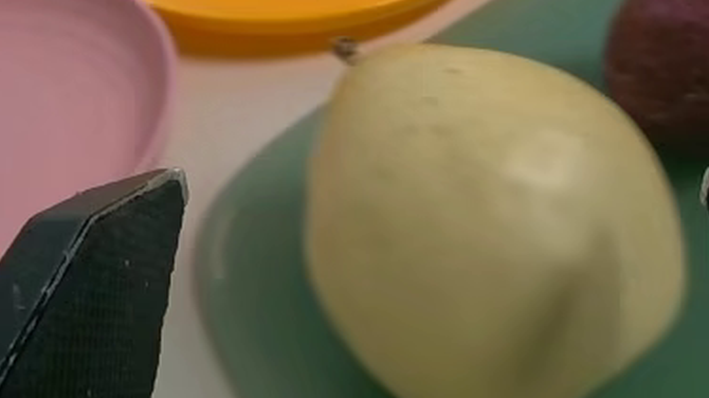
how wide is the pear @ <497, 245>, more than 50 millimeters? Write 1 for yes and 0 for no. 1
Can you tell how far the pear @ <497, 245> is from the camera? 12.6 centimeters, roughly.
